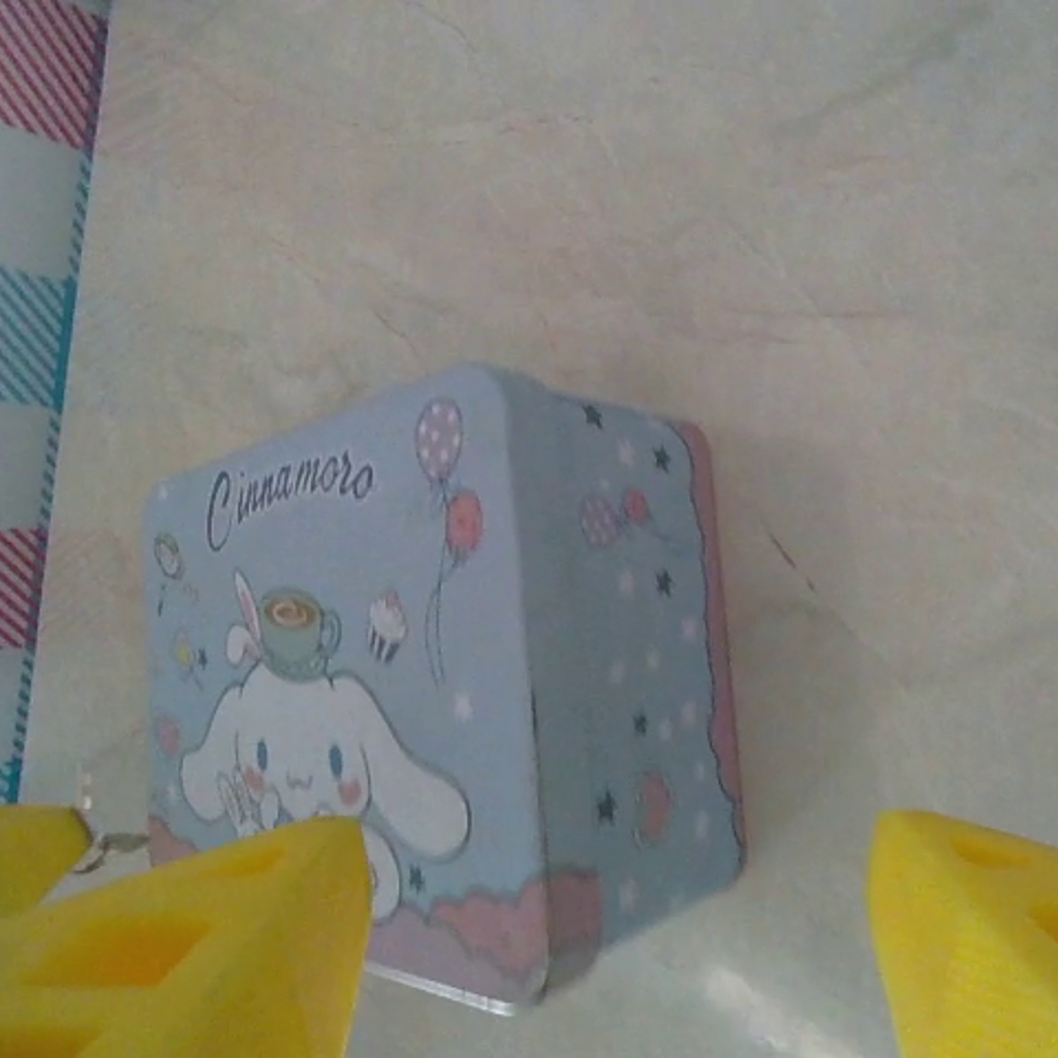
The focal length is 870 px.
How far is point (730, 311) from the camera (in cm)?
22.6
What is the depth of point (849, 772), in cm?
20.1
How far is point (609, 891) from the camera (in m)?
0.174
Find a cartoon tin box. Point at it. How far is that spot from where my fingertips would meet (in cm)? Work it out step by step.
Where the fingertips would meet: pixel (614, 858), depth ~ 9.3 cm
Cartoon tin box: pixel (437, 607), depth ~ 18.2 cm
Ahead = object depth - fingertip depth = 18.2 - 9.3 = 8.9 cm
Right of the fingertips ~ -3.6 cm
Down from the fingertips ~ -1.9 cm
Straight-line distance = sqrt(ahead**2 + right**2 + down**2) = sqrt(8.9**2 + (-3.6)**2 + (-1.9)**2) = 9.8 cm
